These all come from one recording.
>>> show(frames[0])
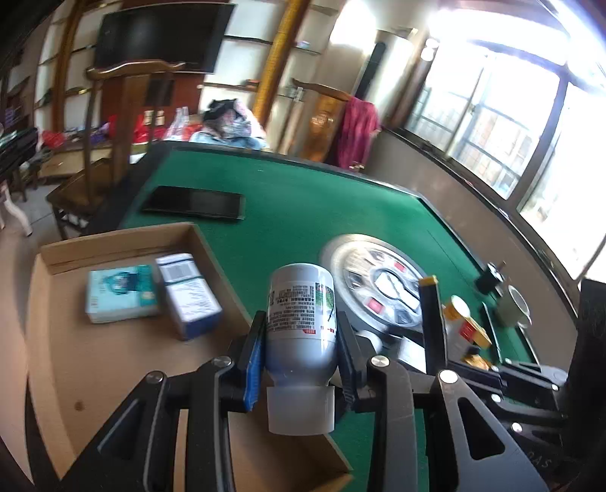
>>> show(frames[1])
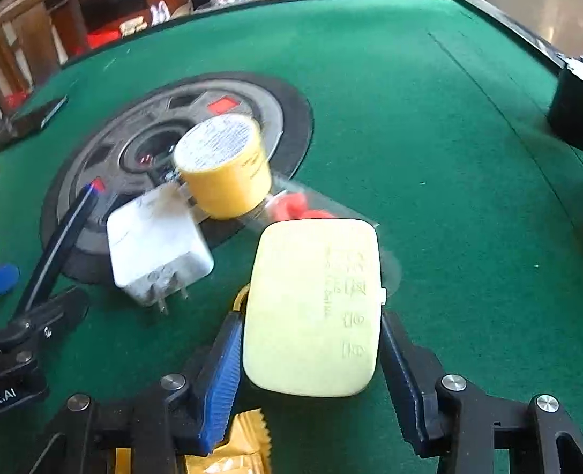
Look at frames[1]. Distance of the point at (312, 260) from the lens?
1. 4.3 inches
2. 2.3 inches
1
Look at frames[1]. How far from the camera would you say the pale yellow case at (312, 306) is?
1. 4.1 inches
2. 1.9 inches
1
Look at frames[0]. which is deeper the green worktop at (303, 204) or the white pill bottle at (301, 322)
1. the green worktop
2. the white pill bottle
1
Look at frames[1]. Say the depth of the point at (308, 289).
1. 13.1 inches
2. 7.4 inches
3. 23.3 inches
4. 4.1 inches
4
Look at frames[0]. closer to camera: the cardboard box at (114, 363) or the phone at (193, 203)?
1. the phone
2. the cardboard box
2
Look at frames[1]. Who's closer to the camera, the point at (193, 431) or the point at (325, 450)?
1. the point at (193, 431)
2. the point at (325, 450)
1
